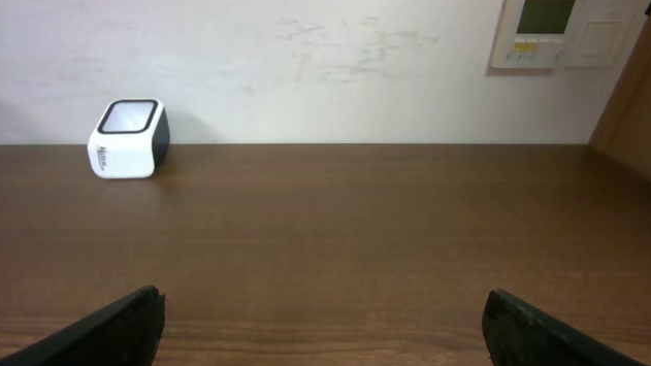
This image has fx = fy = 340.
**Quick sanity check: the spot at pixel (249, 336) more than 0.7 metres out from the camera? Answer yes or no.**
No

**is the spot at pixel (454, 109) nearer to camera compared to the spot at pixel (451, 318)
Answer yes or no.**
No

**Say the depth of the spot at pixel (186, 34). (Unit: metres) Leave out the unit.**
0.537

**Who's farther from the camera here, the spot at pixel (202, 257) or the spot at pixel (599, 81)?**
spot at pixel (599, 81)

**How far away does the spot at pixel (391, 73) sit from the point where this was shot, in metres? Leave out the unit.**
0.592

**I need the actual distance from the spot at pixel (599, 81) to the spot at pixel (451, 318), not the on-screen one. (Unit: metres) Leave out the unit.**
0.602

